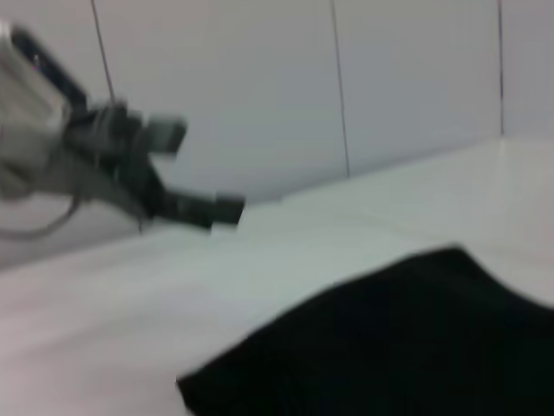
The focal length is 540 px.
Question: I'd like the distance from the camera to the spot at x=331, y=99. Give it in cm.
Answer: 95.1 cm from the camera.

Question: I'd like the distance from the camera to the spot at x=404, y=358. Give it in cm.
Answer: 33.8 cm from the camera.

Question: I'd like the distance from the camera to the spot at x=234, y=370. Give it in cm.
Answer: 35.0 cm from the camera.

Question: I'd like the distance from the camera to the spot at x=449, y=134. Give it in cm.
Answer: 109.4 cm from the camera.

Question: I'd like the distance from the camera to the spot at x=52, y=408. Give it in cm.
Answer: 35.0 cm from the camera.

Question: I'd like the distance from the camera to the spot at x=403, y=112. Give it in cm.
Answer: 103.0 cm from the camera.

